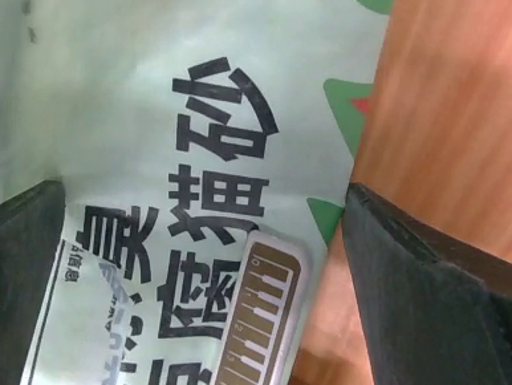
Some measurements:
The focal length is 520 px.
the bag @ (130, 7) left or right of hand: Left.
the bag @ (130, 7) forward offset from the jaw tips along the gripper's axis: 0.030 meters.
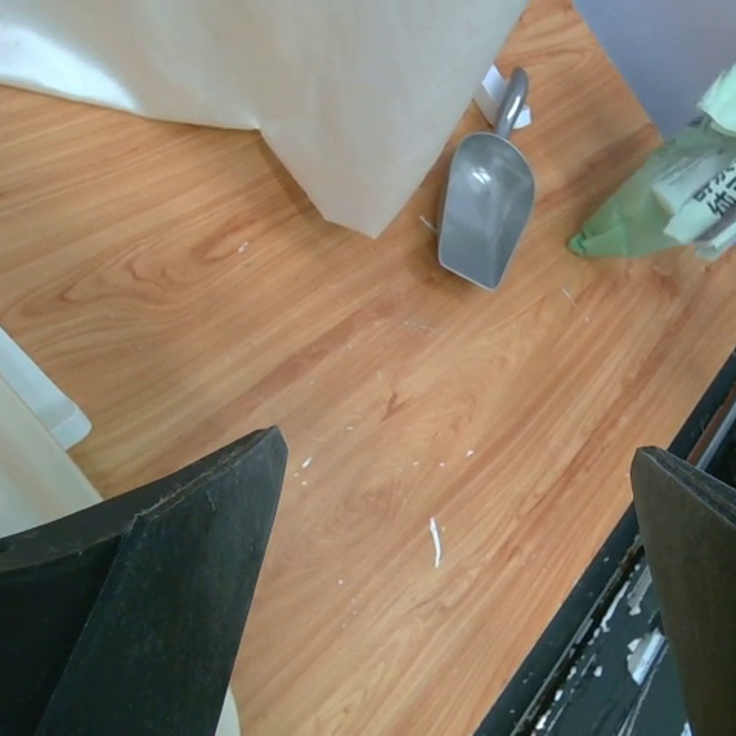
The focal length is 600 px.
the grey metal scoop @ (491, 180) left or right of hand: Right.
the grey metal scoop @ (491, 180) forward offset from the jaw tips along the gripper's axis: 0.367 meters.
